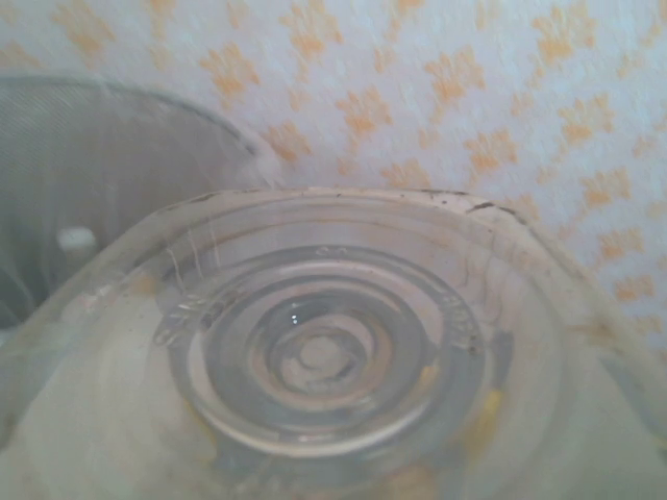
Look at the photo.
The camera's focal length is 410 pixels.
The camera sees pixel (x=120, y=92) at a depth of 0.35 meters.
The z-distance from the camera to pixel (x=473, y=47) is 0.37 meters.
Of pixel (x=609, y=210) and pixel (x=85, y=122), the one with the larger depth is pixel (x=609, y=210).
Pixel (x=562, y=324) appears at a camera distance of 0.16 meters.
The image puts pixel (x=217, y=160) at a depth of 0.36 meters.
